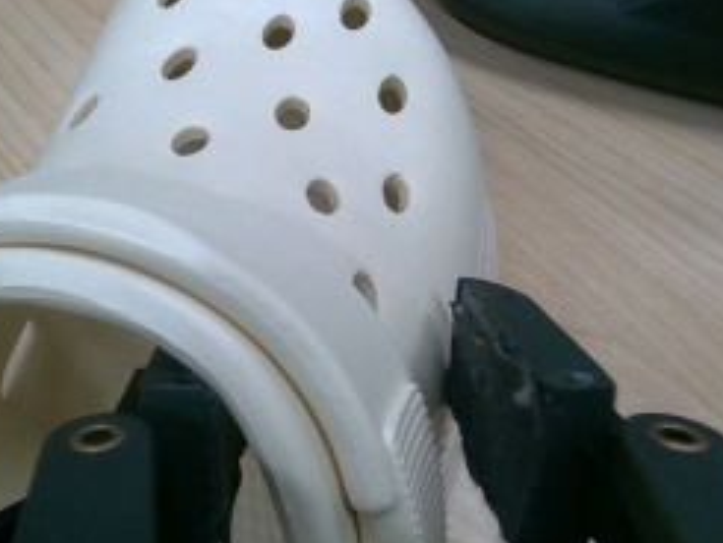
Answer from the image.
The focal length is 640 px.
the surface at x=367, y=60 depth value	0.12 m.
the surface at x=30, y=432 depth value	0.12 m.
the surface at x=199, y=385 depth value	0.07 m.
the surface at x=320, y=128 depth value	0.10 m.
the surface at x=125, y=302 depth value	0.07 m.
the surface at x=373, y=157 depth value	0.10 m.
